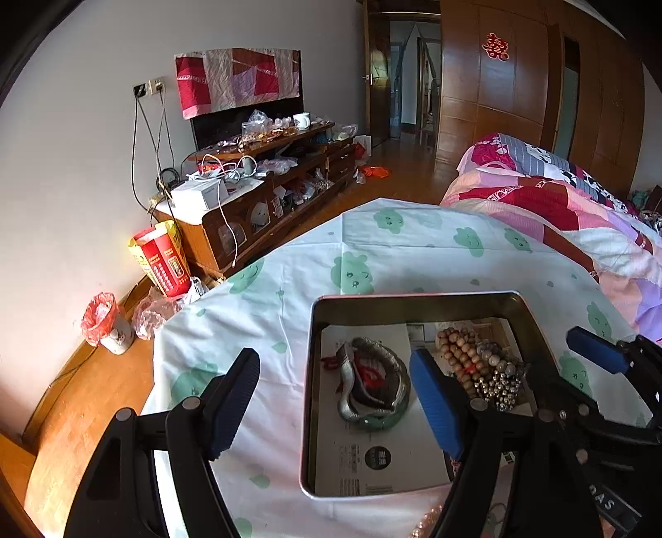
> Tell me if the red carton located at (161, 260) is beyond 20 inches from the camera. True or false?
true
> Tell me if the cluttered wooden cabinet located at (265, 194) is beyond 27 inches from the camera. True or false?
true
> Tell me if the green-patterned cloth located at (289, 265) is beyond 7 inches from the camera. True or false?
true
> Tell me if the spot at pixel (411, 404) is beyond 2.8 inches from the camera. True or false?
true
